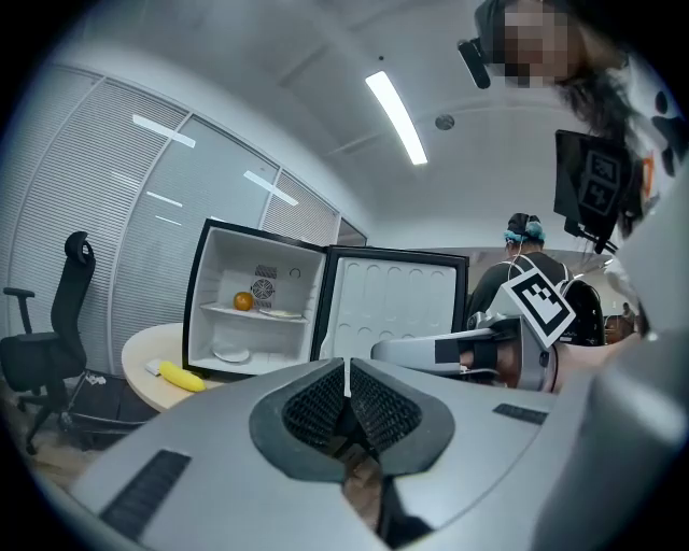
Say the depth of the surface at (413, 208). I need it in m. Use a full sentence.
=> Measured from the camera, the surface at (413, 208) is 2.450 m away.
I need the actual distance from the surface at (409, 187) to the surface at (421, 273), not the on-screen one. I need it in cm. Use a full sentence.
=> The surface at (421, 273) lies at a distance from the surface at (409, 187) of about 278.3 cm.
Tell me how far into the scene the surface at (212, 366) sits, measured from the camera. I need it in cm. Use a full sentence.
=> The surface at (212, 366) lies at roughly 37.2 cm from the camera.
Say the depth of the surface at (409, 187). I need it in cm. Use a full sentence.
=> In this image, the depth of the surface at (409, 187) is roughly 252.7 cm.
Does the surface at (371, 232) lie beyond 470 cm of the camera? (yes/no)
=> no
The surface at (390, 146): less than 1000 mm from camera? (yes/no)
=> no
